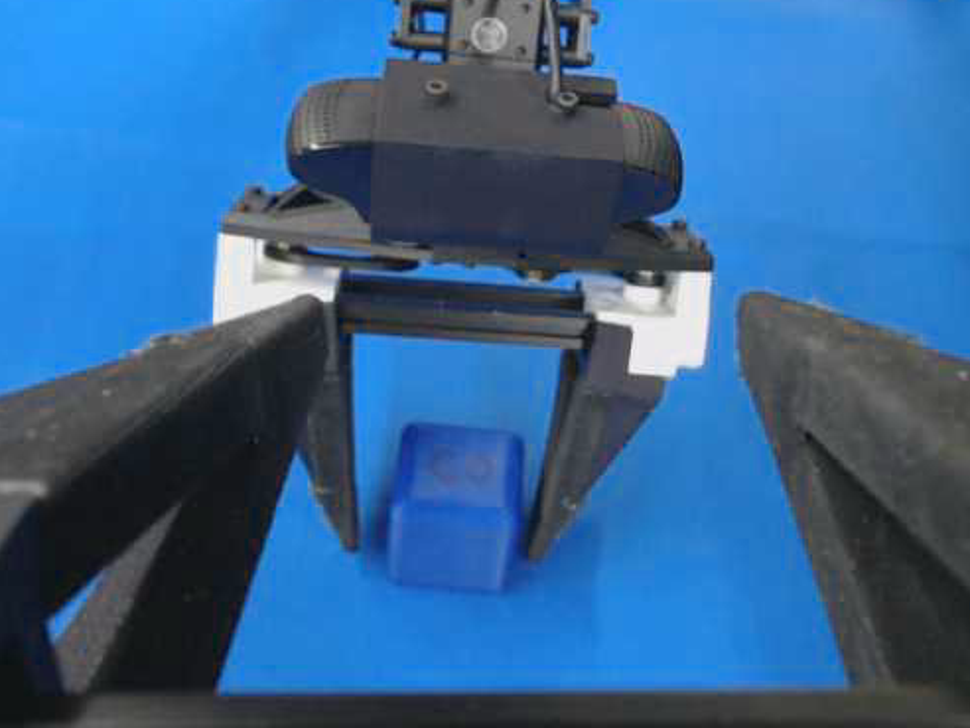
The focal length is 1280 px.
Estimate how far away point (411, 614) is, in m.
0.412
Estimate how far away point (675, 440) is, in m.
0.485
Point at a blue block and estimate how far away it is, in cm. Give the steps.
Location: (456, 480)
Opposite edges: (390, 502), (520, 512)
Size in the image = sqrt((520 - 390)^2 + (512 - 502)^2) = 130 px
Physical size ≈ 3.9 cm
Distance from the camera = focal length * physical size / size in the image = 1280 * 3.9 / 130 = 38.4 cm
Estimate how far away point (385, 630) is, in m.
0.407
